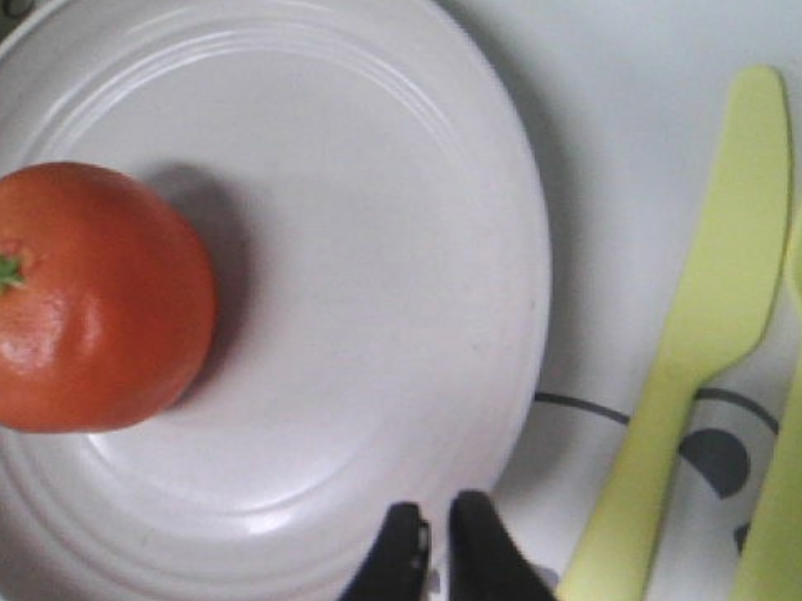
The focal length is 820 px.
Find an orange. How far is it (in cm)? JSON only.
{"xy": [65, 298], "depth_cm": 18.6}
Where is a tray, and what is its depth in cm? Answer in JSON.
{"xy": [618, 58], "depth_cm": 21.7}
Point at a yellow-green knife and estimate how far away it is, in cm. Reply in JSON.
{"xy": [688, 357], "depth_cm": 20.0}
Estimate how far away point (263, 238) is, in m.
0.24
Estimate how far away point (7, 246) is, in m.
0.19
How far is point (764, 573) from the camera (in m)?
0.19
